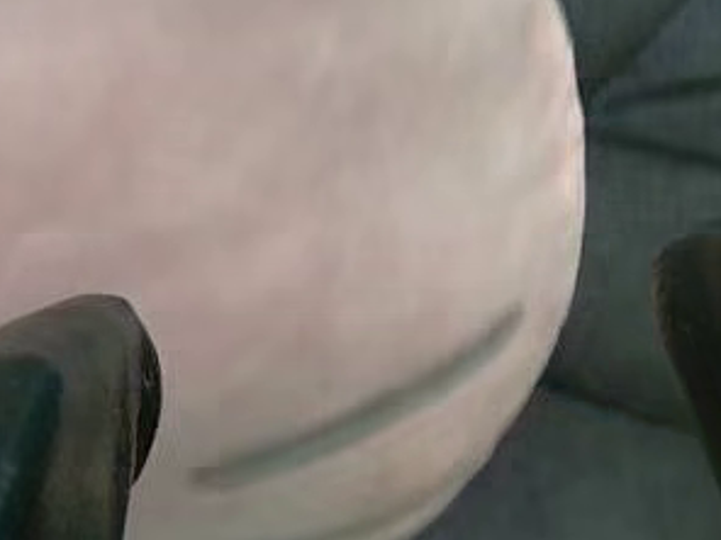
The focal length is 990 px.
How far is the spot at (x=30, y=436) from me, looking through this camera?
The range from the camera to the spot at (x=30, y=436) is 6.4 cm.
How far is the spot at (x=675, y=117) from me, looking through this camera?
The range from the camera to the spot at (x=675, y=117) is 44.1 cm.
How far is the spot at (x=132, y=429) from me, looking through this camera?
The range from the camera to the spot at (x=132, y=429) is 8.5 cm.
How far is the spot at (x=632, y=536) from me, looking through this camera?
The range from the camera to the spot at (x=632, y=536) is 44.3 cm.
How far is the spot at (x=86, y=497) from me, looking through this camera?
The range from the camera to the spot at (x=86, y=497) is 7.1 cm.
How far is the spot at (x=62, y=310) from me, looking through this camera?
The range from the camera to the spot at (x=62, y=310) is 9.0 cm.
